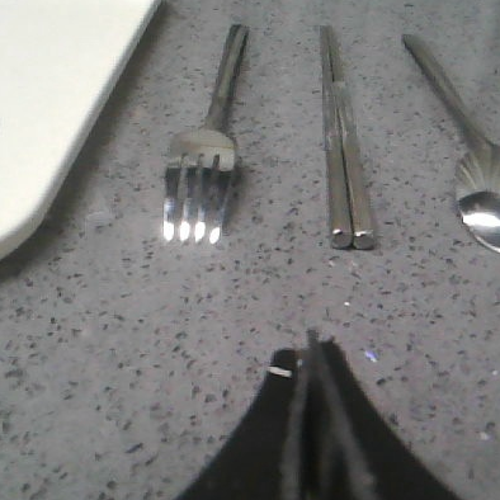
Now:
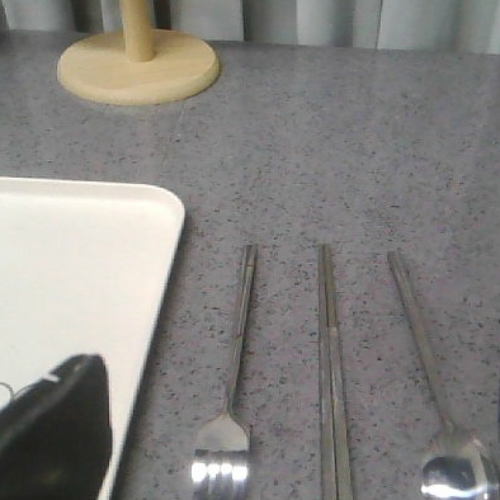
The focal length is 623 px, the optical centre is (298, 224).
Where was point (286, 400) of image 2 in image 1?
[283, 139]
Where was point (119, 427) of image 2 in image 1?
[73, 144]
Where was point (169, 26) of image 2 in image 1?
out of view
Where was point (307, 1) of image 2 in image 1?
out of view
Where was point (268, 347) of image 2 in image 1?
[261, 99]
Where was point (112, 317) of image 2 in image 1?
[71, 70]
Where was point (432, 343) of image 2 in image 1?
[459, 101]
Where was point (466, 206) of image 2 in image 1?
[490, 7]
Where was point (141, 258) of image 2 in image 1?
[109, 29]
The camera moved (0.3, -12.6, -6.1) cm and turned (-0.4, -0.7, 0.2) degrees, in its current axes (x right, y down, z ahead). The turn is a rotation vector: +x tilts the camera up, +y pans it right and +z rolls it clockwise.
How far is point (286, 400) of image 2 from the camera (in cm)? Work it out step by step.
In image 1: (283, 139)
Lens distortion: small
With the camera's turn undone = (283, 139) rotated by (0.4, 0.7, -0.2) degrees = (290, 135)
Shift in y = 135 - 400 = -265 px
Pixels from centre = 135 - 224 = -89 px
Depth = (focal length * move down - pixels from centre * move ahead) / shift = (623 * (-12.6) - (-89) * (-6.1)) / (-265) = (-7849.8 - 542.9) / (-265) = -8392.7 / (-265) = 31.7 cm
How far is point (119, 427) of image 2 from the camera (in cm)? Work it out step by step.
In image 1: (73, 144)
Lens distortion: small
With the camera's turn undone = (73, 144) rotated by (0.4, 0.7, -0.2) degrees = (81, 141)
Shift in y = 141 - 427 = -286 px
Pixels from centre = 141 - 224 = -83 px
Depth = (focal length * move down - pixels from centre * move ahead) / shift = (623 * (-12.6) - (-83) * (-6.1)) / (-286) = (-7849.8 - 506.3) / (-286) = -8356.1 / (-286) = 29.2 cm
